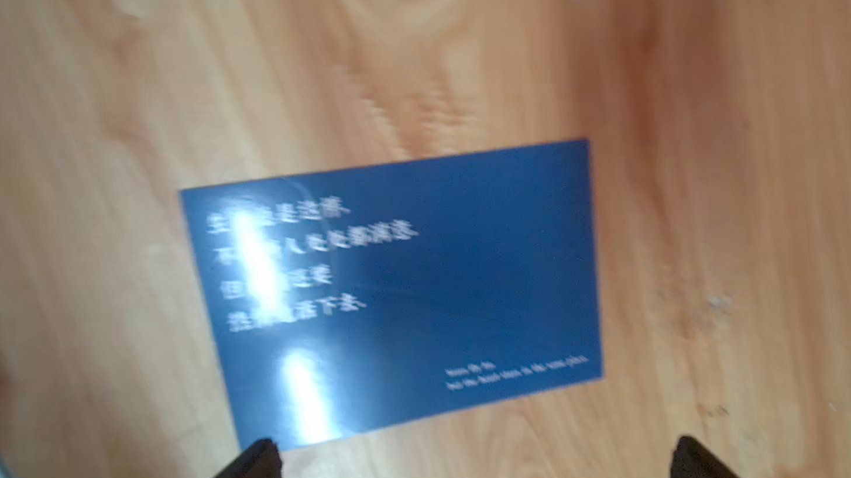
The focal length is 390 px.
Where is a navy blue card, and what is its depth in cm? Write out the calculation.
Pixel: (410, 284)
Edge pixels: (210, 323), (597, 273)
Span in pixels = sqrt((597 - 210)^2 + (323 - 273)^2) = 390 px
True span ≈ 14.1 cm
Depth = focal length * true span / span in pixels = 390 * 14.1 / 390 = 14.1 cm
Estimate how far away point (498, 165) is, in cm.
14.3
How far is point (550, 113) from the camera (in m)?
0.144
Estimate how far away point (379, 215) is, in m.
0.139
